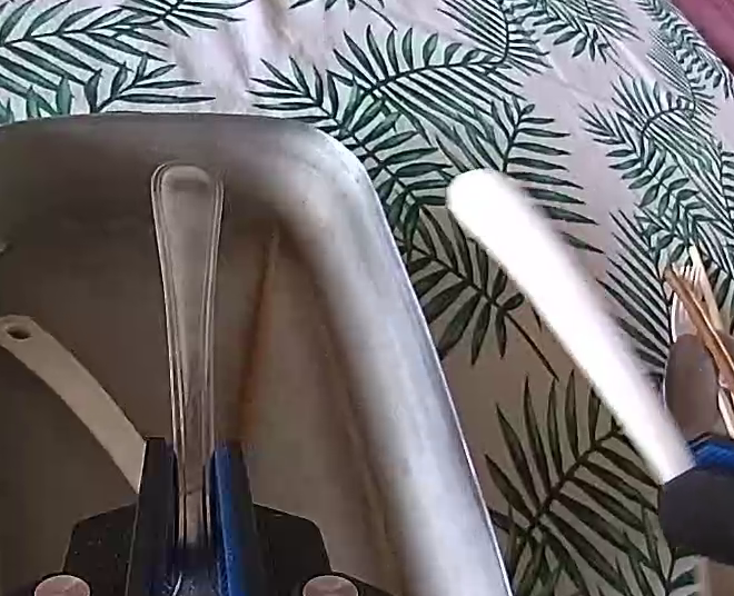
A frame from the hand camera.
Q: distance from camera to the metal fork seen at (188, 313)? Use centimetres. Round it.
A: 14 centimetres
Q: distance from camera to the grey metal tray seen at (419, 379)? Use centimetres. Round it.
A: 19 centimetres
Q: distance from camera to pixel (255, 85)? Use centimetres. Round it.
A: 30 centimetres
